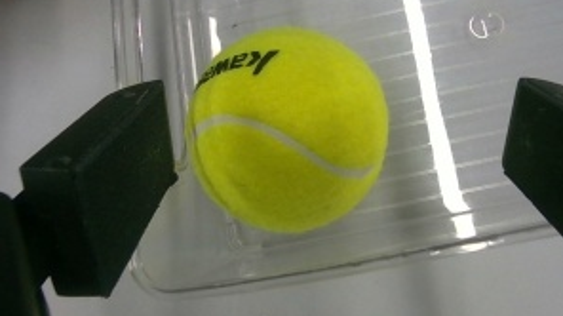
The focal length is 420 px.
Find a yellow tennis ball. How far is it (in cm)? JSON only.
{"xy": [288, 115], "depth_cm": 11.5}
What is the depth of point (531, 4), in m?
0.185
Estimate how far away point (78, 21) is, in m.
0.206
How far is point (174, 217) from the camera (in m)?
0.178
